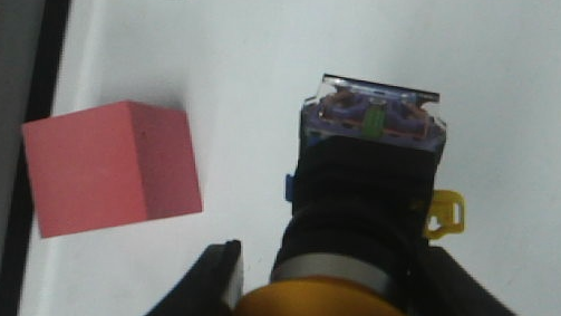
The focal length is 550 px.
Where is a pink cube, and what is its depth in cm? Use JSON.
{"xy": [114, 164], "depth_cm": 26.4}
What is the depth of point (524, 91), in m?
0.279
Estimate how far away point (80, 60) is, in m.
0.340
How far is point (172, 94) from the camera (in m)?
0.325
